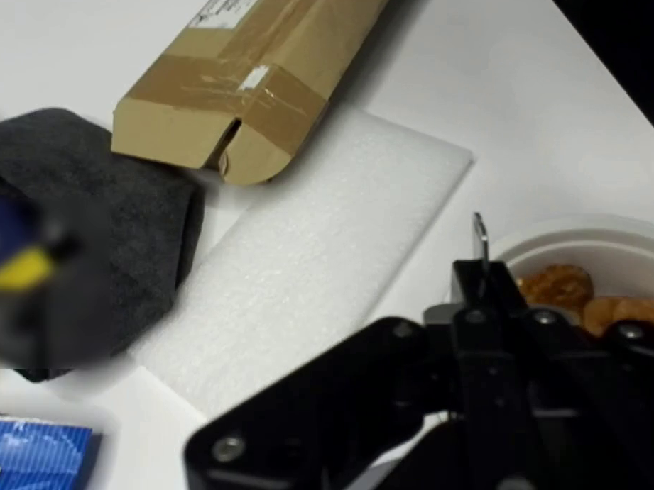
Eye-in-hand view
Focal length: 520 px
Actual length of the white foam sheet, please. Report lengths in cm. Roughly is fine.
=> Around 23 cm.
Estimate the camera's range to the dark fabric at (121, 201). Report lengths in cm. Roughly is fine.
=> Around 34 cm.
